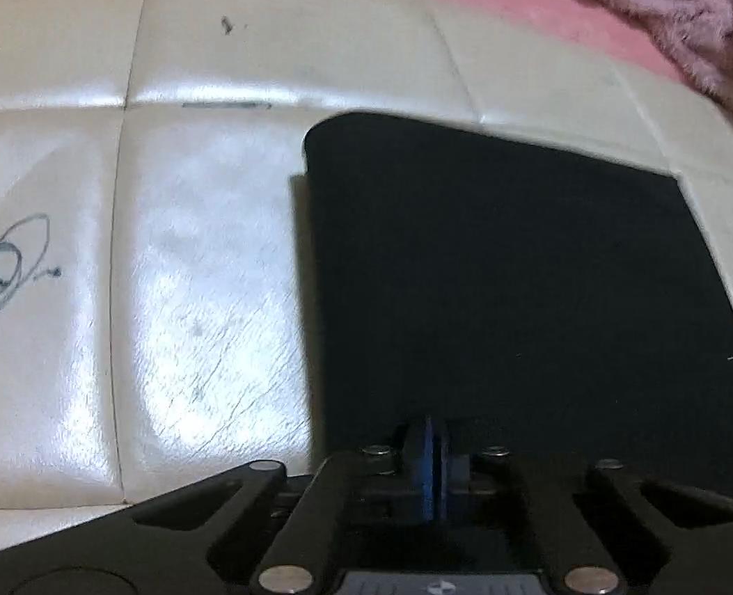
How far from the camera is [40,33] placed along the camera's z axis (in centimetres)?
21.9

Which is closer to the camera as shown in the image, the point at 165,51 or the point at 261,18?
the point at 165,51

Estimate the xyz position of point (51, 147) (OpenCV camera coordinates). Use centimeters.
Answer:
(-14.6, -6.8, 19.7)

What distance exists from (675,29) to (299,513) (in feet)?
2.150

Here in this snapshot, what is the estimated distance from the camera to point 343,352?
185mm

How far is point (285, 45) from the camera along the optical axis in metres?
0.272

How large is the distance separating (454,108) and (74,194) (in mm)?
218

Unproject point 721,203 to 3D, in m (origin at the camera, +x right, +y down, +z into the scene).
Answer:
(0.320, -0.089, 0.386)

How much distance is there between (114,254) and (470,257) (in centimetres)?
14.9

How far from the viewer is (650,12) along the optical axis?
47.1cm

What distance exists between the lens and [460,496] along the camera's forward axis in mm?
100

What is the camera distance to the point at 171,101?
230 mm

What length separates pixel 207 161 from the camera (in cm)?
22.2

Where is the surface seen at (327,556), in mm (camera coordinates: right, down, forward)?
(-6, 36, 66)

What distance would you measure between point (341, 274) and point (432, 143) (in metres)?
0.087

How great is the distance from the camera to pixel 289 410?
0.189 metres

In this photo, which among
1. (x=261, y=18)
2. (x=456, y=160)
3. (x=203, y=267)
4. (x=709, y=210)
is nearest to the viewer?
(x=203, y=267)

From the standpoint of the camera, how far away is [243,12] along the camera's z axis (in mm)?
275

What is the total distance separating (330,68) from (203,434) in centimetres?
20.8

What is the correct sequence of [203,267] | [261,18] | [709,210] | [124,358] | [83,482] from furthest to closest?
[709,210] > [261,18] > [203,267] > [124,358] > [83,482]

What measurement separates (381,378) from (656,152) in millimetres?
338

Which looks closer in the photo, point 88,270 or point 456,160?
point 88,270
